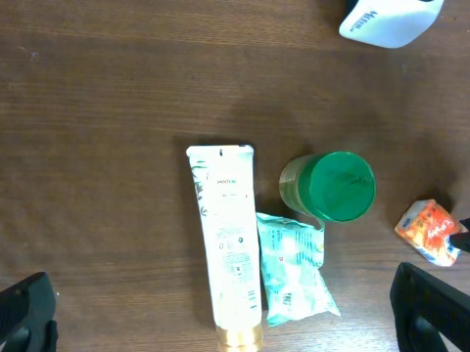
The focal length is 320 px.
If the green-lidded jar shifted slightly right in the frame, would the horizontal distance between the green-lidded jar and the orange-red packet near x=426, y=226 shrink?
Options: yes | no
yes
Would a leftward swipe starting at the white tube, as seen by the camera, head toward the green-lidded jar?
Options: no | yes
no
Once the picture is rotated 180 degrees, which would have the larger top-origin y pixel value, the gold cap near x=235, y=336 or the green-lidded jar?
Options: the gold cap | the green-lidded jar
the green-lidded jar
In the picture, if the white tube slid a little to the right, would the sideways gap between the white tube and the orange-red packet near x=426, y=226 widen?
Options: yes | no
no
